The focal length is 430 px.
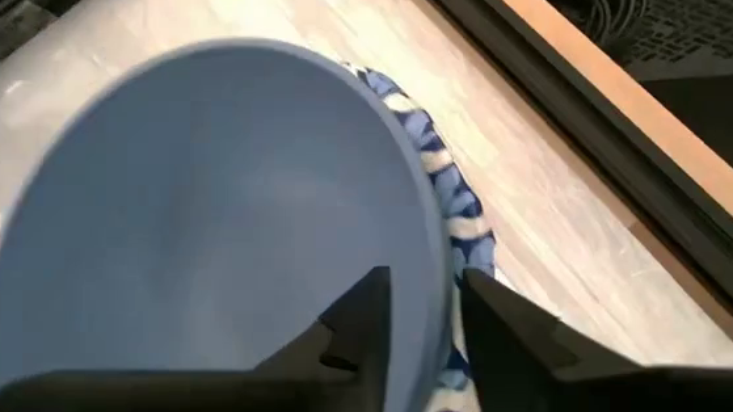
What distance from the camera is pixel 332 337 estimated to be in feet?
0.223

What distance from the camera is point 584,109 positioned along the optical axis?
0.195 metres

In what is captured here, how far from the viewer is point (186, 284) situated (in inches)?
7.41

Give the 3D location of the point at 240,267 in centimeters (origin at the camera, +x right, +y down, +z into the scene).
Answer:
(-5.5, 2.7, 18.9)

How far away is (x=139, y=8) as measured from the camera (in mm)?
300

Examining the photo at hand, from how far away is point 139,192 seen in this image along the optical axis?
177mm

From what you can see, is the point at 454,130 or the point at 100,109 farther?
the point at 454,130

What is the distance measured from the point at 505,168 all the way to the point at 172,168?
15.0cm

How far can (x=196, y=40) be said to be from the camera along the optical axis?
28.0 centimetres

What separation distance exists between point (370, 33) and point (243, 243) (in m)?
0.140

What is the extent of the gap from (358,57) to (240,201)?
0.111 m

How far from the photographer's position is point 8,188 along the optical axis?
288mm

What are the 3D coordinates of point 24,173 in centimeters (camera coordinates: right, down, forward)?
(-22.6, -2.1, 28.7)

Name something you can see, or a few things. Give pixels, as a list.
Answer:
- patterned bowl [464, 239]

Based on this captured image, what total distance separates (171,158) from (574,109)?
18.2 centimetres

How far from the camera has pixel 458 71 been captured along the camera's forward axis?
22.4 cm

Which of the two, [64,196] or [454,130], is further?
[454,130]
